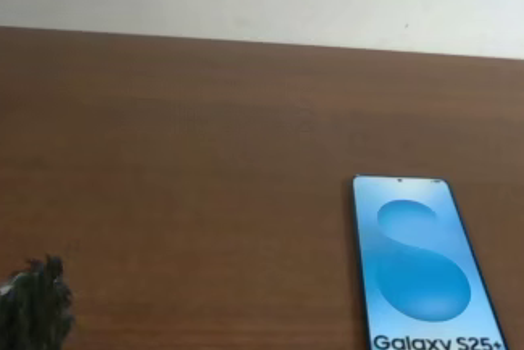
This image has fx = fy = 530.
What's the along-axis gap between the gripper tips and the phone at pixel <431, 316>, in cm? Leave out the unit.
14
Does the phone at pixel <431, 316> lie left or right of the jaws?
right
